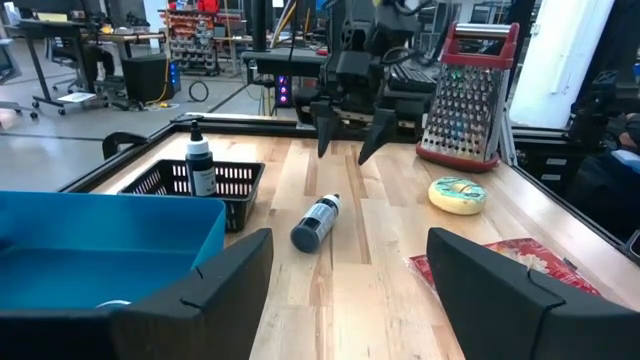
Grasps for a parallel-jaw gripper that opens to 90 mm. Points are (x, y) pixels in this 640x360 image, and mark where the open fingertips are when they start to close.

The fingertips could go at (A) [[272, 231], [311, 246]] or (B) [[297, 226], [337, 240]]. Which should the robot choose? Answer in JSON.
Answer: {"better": "B", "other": "finger_hits_object"}

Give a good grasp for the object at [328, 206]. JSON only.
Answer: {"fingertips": [[292, 220], [346, 241]]}

